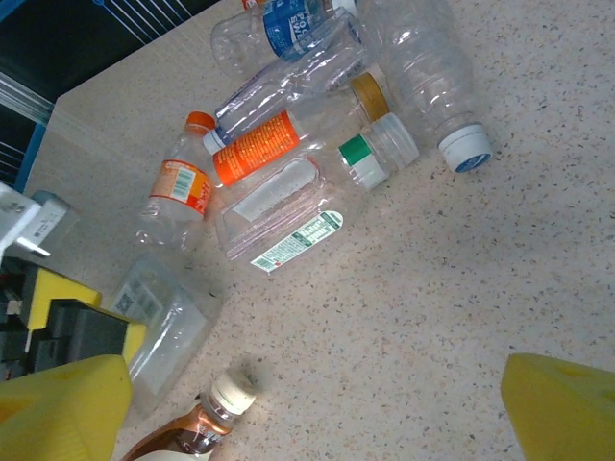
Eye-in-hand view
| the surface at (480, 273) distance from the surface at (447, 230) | 38 millimetres |
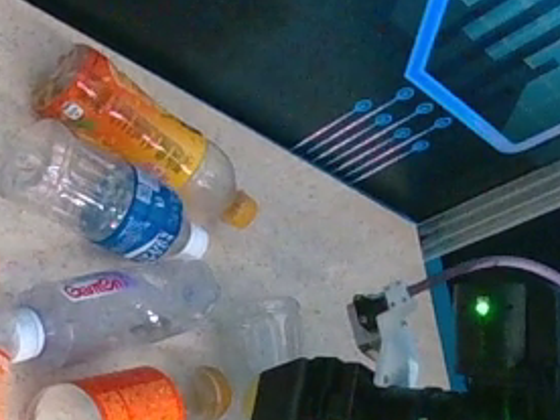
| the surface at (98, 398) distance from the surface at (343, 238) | 472 millimetres |
